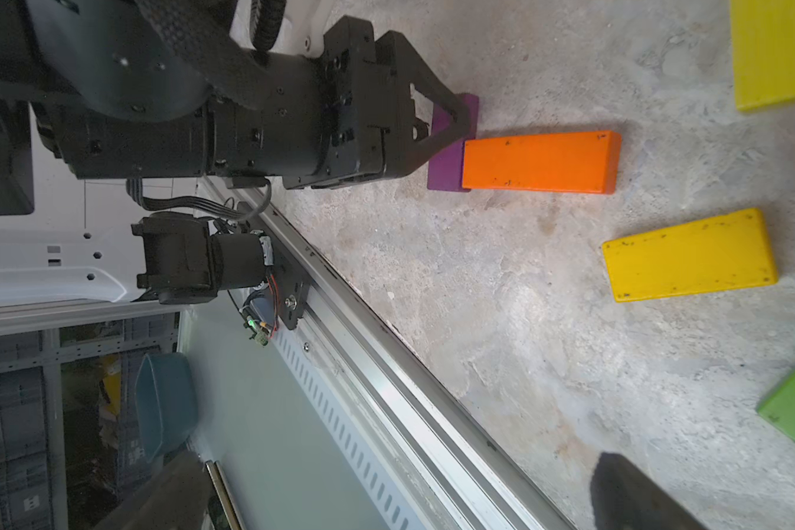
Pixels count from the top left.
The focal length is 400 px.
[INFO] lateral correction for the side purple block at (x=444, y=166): Right 1.2 inches
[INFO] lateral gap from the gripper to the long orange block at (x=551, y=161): Right 3.2 inches
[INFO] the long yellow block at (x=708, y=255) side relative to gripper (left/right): Right
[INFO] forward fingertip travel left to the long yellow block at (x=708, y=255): 3.4 inches
